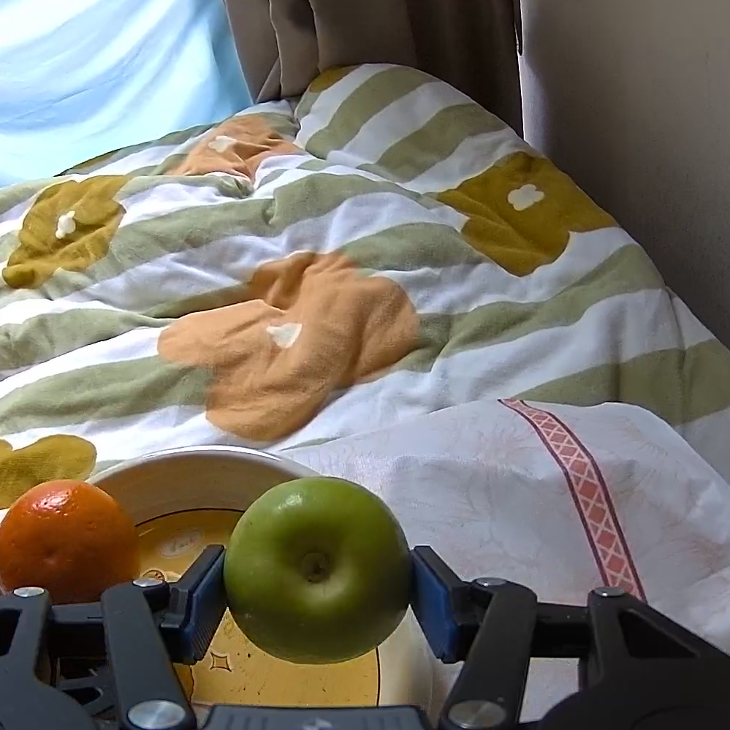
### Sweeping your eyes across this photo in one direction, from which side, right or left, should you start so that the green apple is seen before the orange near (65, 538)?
right

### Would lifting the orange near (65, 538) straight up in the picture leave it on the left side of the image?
yes

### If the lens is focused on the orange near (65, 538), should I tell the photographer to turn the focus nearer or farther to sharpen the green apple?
nearer

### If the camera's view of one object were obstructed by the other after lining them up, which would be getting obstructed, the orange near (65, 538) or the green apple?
the orange

